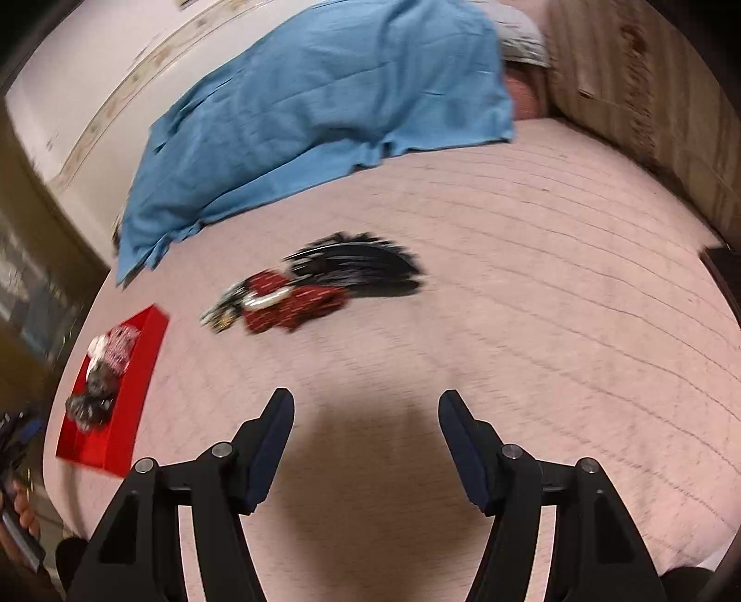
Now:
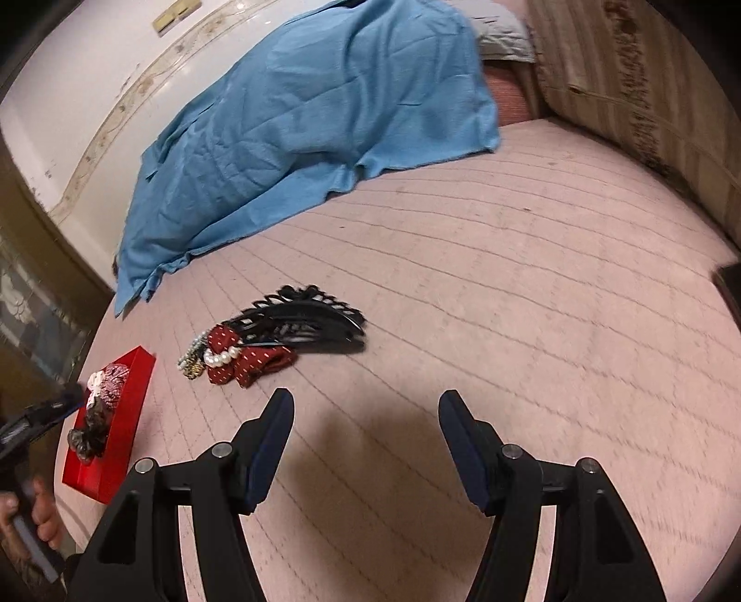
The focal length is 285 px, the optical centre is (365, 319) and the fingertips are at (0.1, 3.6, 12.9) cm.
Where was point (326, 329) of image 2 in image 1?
[385, 270]
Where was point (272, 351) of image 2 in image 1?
[326, 292]
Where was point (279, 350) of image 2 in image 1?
[335, 291]
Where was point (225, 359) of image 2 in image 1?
[273, 299]
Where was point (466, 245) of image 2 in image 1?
[496, 213]
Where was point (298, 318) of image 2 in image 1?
[356, 259]
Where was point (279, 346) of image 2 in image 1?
[335, 286]
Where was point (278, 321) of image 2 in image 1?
[335, 261]
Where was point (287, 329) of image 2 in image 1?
[344, 269]
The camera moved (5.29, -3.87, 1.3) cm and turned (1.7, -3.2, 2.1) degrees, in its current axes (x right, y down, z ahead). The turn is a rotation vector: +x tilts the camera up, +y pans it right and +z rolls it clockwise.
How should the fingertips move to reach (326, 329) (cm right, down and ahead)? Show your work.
In image 1: (385, 270)
Lens distortion: small
With the camera's turn undone = (385, 270) rotated by (-1.7, 3.2, -2.1) degrees = (399, 277)
Parallax in x = 399 - 326 = 73 px
Pixels from centre = 399 - 365 = 34 px
Depth = (focal length * move right - pixels from centre * move ahead) / parallax = (285 * 5.29 - 34 * 1.3) / 73 = (1507.65 - 44.2) / 73 = 1463.45 / 73 = 20.0 cm
Right of the camera = (x - centre x) * depth / focal length = (326 - 365) * 20.0 / 285 = -2.7 cm
Down from the camera = (y - centre y) * depth / focal length = (329 - 319) * 20.0 / 285 = 0.7 cm
From the fingertips = (right, down, depth) - fingertips = (-2.7, 0.7, 20.0) - (0.1, 3.6, 12.9) = (-2.8, -2.9, 7.1) cm
Between the fingers? no
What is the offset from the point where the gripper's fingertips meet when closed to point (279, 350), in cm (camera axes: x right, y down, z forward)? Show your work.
In image 1: (335, 291)
Lens distortion: small
With the camera's turn undone = (335, 291) rotated by (-1.7, 3.2, -2.1) degrees = (350, 300)
Parallax in x = 350 - 279 = 71 px
Pixels from centre = 350 - 365 = -15 px
Depth = (focal length * move right - pixels from centre * move ahead) / parallax = (285 * 5.29 - (-15) * 1.3) / 71 = (1507.65 - (-19.5)) / 71 = 1527.15 / 71 = 21.5 cm
Right of the camera: about -6.7 cm
Down from the camera: about 2.4 cm
From the fingertips = (right, down, depth) - fingertips = (-6.7, 2.4, 21.5) - (0.1, 3.6, 12.9) = (-6.8, -1.2, 8.6) cm
Between the fingers? no
